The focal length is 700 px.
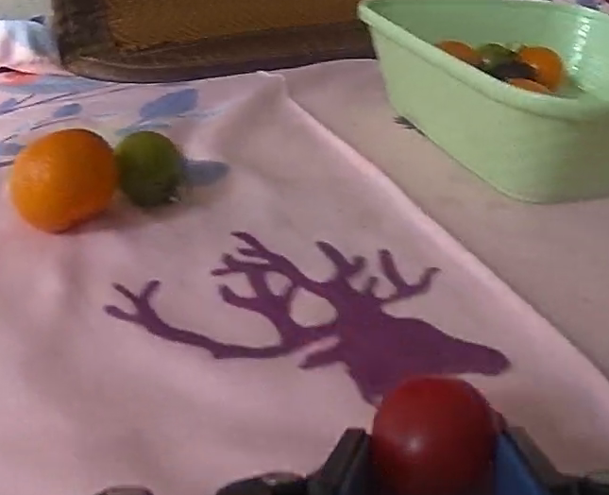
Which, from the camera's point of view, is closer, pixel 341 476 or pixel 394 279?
pixel 341 476

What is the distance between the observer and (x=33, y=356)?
197 mm

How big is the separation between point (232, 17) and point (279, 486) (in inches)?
16.32

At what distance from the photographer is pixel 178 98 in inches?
14.53

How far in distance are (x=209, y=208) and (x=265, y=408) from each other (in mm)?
105

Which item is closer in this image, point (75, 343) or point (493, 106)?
point (75, 343)

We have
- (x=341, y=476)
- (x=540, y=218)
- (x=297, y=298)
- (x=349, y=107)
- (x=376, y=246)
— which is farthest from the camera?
(x=349, y=107)

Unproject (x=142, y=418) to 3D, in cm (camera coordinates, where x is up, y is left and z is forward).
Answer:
(-4.4, 4.4, 18.1)

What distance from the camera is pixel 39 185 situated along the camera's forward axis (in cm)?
23.2

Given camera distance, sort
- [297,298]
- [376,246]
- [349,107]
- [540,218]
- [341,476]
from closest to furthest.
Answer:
[341,476]
[297,298]
[376,246]
[540,218]
[349,107]

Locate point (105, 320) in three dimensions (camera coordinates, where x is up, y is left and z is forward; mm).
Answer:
(-22, 62, 212)

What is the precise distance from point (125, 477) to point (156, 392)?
3.0 centimetres

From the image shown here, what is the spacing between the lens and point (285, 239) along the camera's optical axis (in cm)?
25.2

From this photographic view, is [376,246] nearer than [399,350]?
No

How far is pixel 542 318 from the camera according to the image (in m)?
0.21

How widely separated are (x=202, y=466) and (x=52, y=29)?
0.35 m

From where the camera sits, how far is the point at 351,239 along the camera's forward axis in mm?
254

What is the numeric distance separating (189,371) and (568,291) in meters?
0.13

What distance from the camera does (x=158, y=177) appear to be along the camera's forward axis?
260mm

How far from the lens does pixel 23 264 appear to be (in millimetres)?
235

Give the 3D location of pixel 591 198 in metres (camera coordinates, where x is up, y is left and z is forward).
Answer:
(0.022, -0.125, 0.291)

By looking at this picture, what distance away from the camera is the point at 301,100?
1.198 ft

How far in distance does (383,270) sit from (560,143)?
8.7cm
